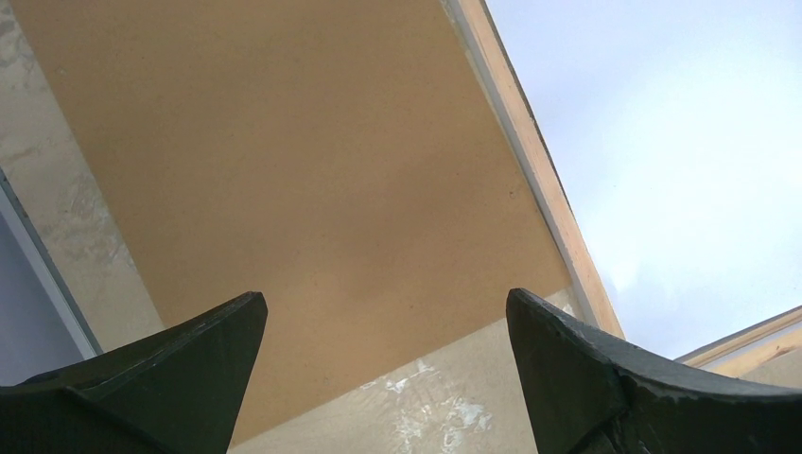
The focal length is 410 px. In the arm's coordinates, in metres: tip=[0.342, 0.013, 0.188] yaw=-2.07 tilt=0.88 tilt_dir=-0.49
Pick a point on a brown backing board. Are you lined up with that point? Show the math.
Brown backing board: pixel (287, 131)
Spot straight below the gripper: (396, 273)
Error right in the picture ≈ -0.087 m
Error up in the picture ≈ 0.111 m
Picture right, in the arm's axes = (cos(yaw), sin(yaw)) = (cos(-2.07), sin(-2.07)) = (-0.479, -0.878)
Picture up, in the arm's axes = (-sin(yaw), cos(yaw)) = (0.878, -0.479)
Move = error right * picture right + error up * picture up = -0.087 * (-0.479, -0.878) + 0.111 * (0.878, -0.479) = (0.139, 0.023) m
Goal = tip + move = (0.342, 0.013) + (0.139, 0.023) = (0.481, 0.036) m
Distance to move = sqrt(0.139^2 + 0.023^2) = 0.141 m
Lined up (within 0.02 m)? 0.141 >= 0.02, so no
